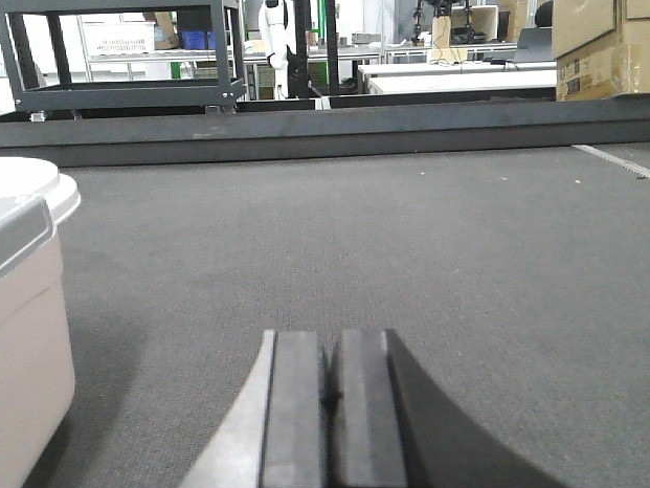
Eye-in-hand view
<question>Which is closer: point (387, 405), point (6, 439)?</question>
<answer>Looking at point (387, 405) and point (6, 439), the camera sits closer to point (387, 405).</answer>
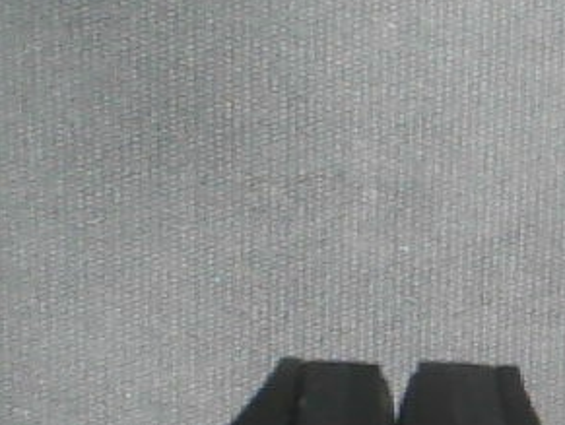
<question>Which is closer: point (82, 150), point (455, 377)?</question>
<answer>Looking at point (82, 150) and point (455, 377), the camera sits closer to point (455, 377).</answer>
